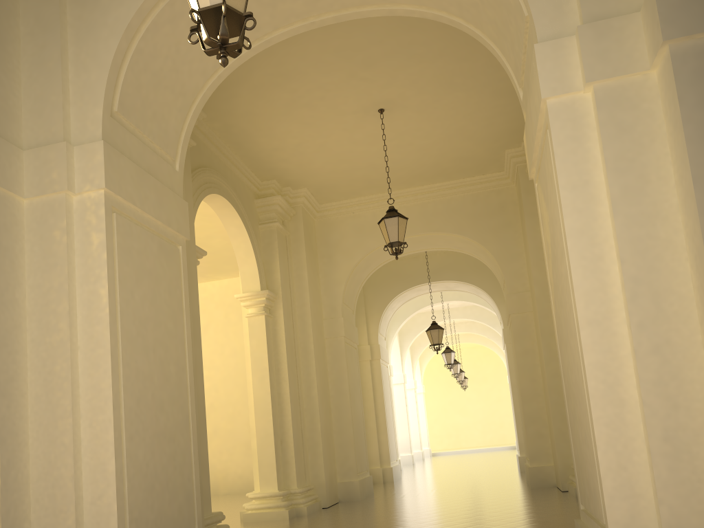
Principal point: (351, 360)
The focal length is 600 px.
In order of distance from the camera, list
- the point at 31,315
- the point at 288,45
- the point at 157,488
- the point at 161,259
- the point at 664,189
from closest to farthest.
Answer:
the point at 664,189
the point at 31,315
the point at 157,488
the point at 161,259
the point at 288,45

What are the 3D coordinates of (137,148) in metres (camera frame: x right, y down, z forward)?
(-2.02, -2.00, 5.69)

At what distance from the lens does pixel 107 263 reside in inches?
197

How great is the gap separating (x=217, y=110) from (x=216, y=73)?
3194mm

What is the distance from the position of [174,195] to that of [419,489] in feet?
32.0

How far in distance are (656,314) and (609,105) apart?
1478mm

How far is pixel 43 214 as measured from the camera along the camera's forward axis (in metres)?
5.08

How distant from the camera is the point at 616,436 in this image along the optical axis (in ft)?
13.1

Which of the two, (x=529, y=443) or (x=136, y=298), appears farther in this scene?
(x=529, y=443)

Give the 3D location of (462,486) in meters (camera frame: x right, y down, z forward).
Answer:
(2.55, 2.92, 13.91)

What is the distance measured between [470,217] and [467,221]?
0.10 m

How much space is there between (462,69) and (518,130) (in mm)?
2478

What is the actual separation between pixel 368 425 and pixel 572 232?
44.6 ft

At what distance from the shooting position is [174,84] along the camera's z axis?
19.8 ft

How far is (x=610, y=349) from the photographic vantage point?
4.05m

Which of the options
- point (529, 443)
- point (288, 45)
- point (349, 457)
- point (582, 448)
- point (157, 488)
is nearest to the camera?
point (582, 448)

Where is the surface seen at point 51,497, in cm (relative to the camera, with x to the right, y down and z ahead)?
(-238, 109, 477)

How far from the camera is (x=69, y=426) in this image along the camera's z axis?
15.7 feet

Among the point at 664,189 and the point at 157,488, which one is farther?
the point at 157,488

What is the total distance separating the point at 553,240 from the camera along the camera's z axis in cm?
486

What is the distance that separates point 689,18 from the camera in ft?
12.2

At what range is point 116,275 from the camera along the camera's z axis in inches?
202

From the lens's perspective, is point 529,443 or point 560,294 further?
point 529,443
